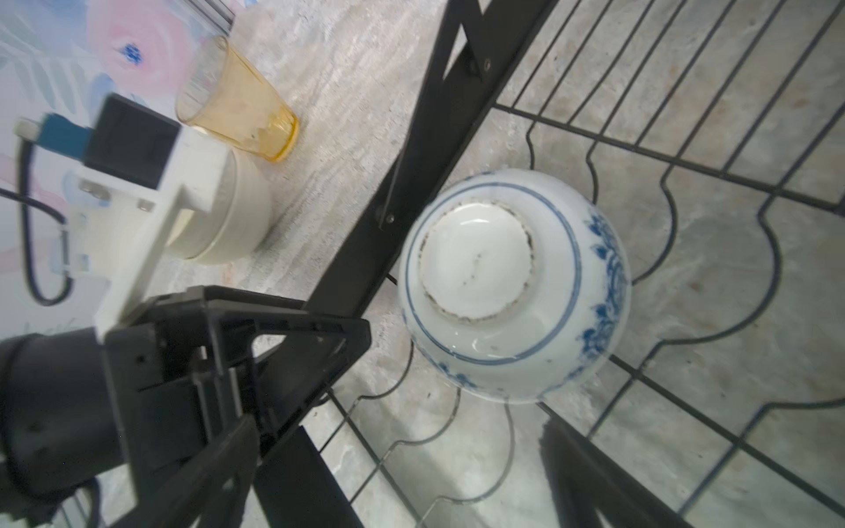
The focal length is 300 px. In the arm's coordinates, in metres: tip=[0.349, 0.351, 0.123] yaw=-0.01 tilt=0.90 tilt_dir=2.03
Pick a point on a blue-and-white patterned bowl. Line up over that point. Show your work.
Blue-and-white patterned bowl: at (515, 276)
Where the gripper would land: (482, 399)
Error right in the image ≈ 0.039 m
Error up in the image ≈ 0.048 m
Image right, in the arm's axes = (cos(yaw), sin(yaw)) = (cos(-0.01), sin(-0.01)) = (1.000, -0.010)
Image up, in the arm's axes = (-sin(yaw), cos(yaw)) = (0.010, 1.000)
Move = error right × image right + error up × image up = 0.039 × (1.000, -0.010) + 0.048 × (0.010, 1.000) = (0.039, 0.048) m
Target = tip + move = (0.349, 0.351) + (0.039, 0.048) = (0.388, 0.399) m
Length of the move = √(0.039² + 0.048²) = 0.062 m
Lined up before moving (within 0.02 m)? 0.062 ≥ 0.02, so no
